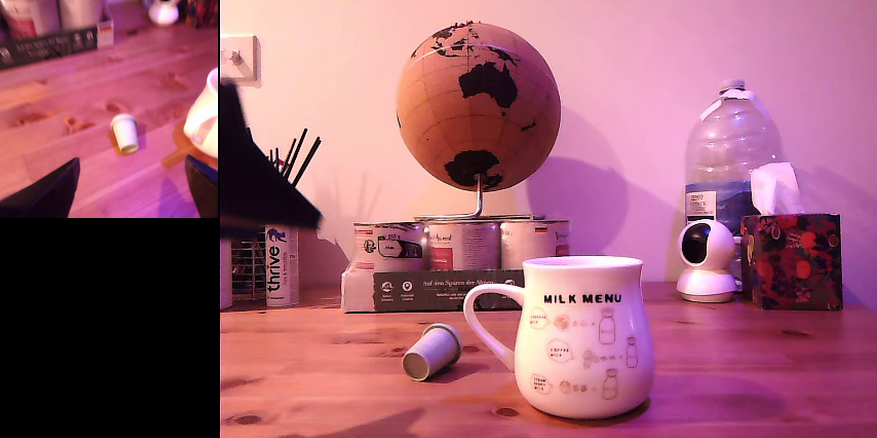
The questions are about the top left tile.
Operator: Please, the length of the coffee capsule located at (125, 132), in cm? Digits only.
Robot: 5.0
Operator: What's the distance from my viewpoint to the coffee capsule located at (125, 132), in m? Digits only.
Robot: 0.263
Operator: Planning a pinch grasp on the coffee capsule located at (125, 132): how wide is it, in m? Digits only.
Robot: 0.028
